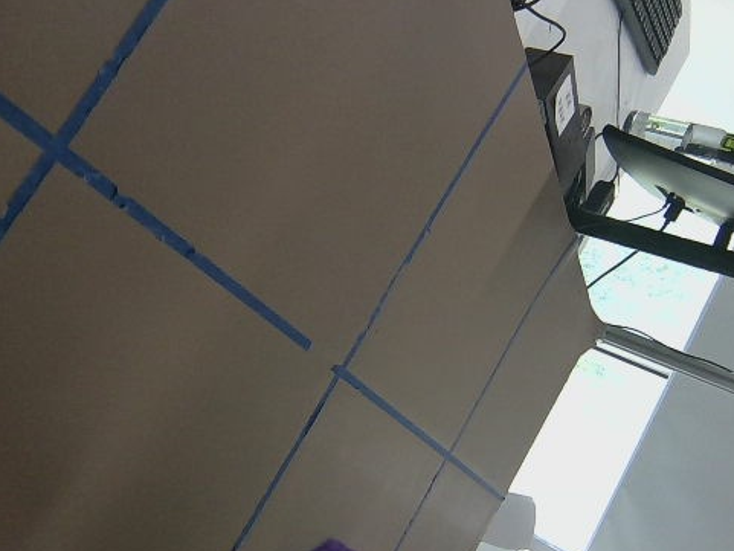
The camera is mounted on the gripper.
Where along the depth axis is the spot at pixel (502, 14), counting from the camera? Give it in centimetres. 72.3 centimetres.
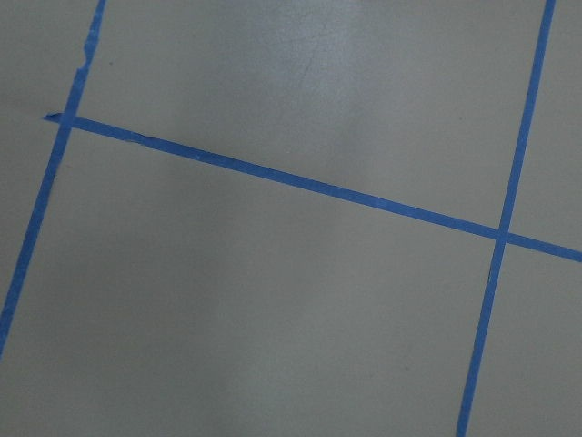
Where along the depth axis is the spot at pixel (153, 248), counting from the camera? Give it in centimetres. 35.5 centimetres.
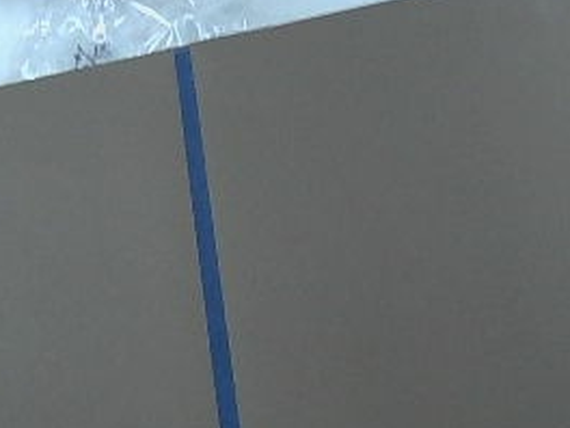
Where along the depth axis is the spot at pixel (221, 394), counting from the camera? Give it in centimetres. 49.5 centimetres.
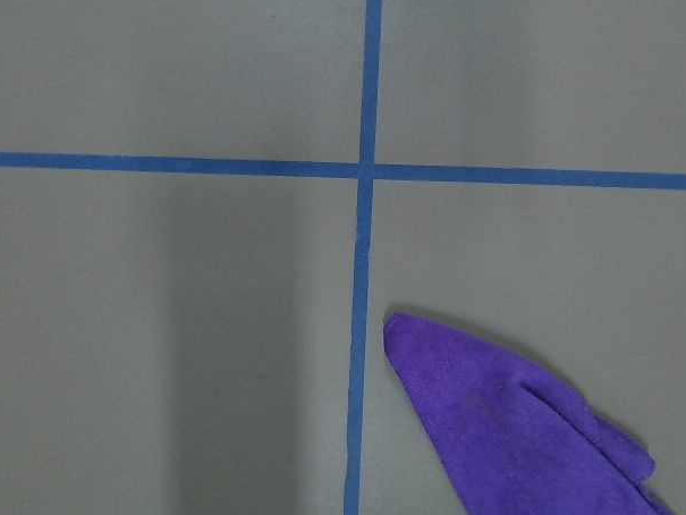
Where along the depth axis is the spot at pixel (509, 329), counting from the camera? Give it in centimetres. 34.4 centimetres.
